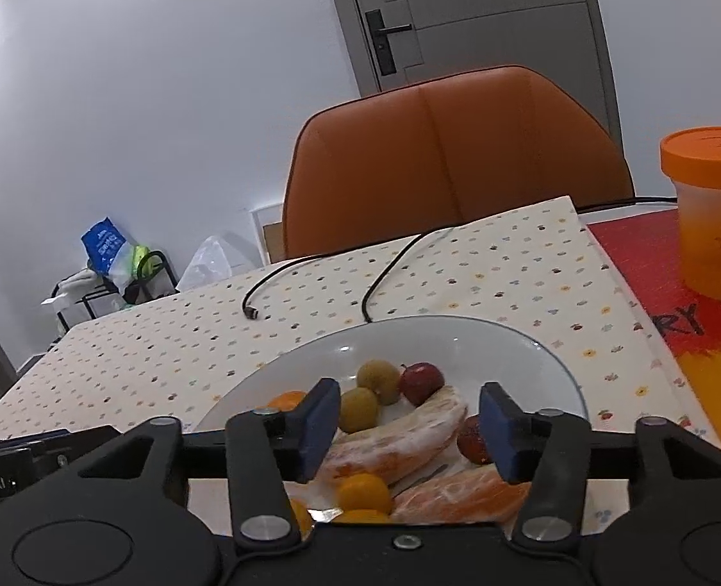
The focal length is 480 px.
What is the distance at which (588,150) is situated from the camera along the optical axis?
0.570 m

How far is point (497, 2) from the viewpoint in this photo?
1.342 meters

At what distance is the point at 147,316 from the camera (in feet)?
1.848

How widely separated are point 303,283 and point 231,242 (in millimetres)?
1456

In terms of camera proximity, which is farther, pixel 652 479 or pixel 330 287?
pixel 330 287

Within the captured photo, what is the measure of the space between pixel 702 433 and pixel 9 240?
282.5cm

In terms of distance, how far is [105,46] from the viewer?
1566mm

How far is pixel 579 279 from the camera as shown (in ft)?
1.137

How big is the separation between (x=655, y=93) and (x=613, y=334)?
1.229 meters

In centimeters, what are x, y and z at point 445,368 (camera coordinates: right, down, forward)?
(4.9, 4.4, 27.4)

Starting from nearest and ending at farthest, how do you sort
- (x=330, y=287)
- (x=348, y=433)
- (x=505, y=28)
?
(x=348, y=433)
(x=330, y=287)
(x=505, y=28)

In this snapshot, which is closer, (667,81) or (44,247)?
(667,81)

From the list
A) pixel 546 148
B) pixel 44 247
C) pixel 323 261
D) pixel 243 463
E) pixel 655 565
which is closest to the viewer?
pixel 655 565

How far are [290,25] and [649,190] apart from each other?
53.28 inches

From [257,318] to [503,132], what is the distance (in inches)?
16.43

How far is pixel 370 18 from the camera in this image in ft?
4.690

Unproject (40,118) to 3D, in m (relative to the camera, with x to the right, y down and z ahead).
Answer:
(-1.496, -0.769, 1.739)

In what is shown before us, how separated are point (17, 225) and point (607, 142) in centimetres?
258.5

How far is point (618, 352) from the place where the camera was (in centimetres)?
25.7

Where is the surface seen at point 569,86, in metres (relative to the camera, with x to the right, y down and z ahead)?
(0.710, -0.713, 1.433)

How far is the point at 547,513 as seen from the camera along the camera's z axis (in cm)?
5.9

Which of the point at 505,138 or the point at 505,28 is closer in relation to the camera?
the point at 505,138

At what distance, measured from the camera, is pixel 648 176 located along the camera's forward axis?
1315mm
